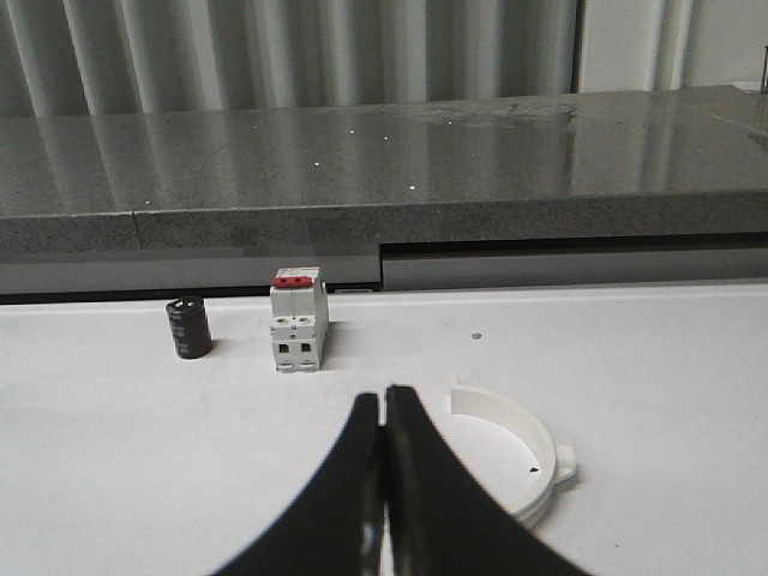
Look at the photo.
<question>What's the camera's distance to the cylinder?</question>
<answer>48.6 cm</answer>
<question>Length of the cylinder (longest side)?</question>
<answer>5.3 cm</answer>
